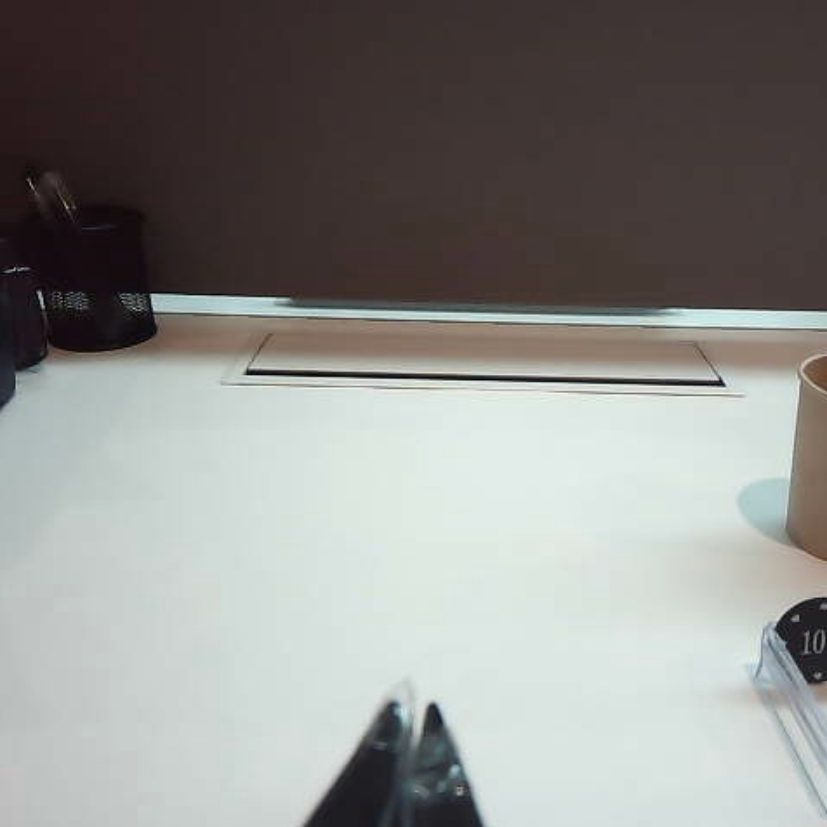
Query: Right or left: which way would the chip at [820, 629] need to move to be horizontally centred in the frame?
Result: left
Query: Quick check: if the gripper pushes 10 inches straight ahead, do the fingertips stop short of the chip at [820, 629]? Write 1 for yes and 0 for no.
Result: 0
